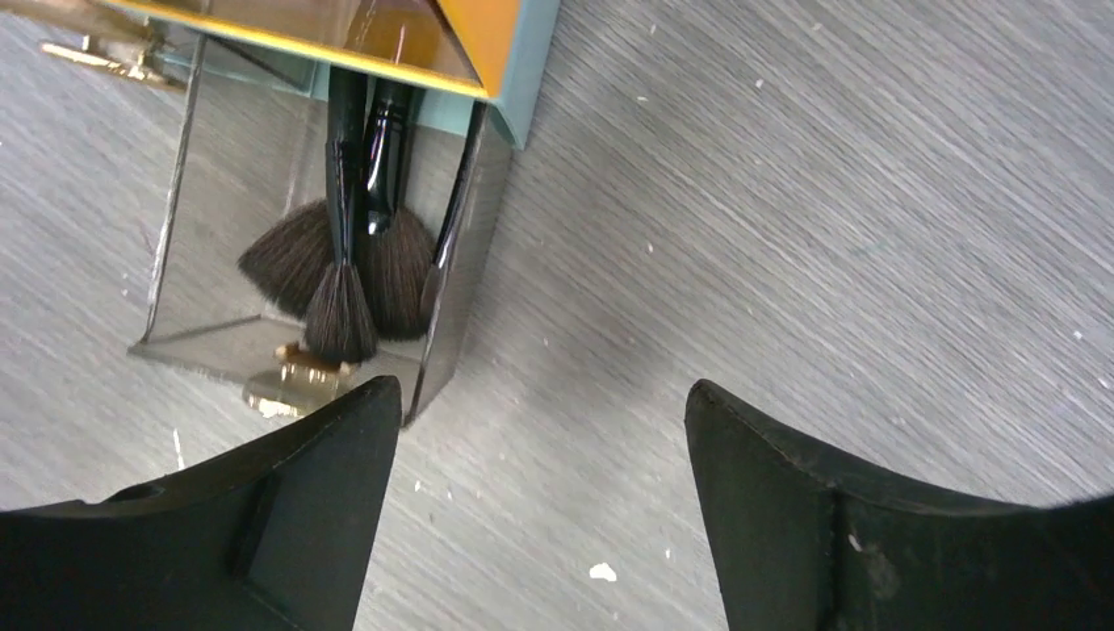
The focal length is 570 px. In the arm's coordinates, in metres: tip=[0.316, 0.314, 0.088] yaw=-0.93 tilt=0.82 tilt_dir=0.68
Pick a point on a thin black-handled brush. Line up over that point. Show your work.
Thin black-handled brush: pixel (342, 338)
Spot straight below the gripper: (547, 358)
Error right in the image ≈ -0.066 m
Error up in the image ≈ 0.010 m
Image right, in the arm's axes = (cos(yaw), sin(yaw)) = (cos(-0.93), sin(-0.93)) = (0.598, -0.802)
Image up, in the arm's axes = (-sin(yaw), cos(yaw)) = (0.802, 0.598)
Move = error right × image right + error up × image up = -0.066 × (0.598, -0.802) + 0.010 × (0.802, 0.598) = (-0.031, 0.059) m
Target = tip + move = (0.316, 0.314) + (-0.031, 0.059) = (0.285, 0.373) m
Distance to move = √((-0.031)² + 0.059²) = 0.067 m
Lined up before the move (within 0.02 m)? 0.067 ≥ 0.02, so no
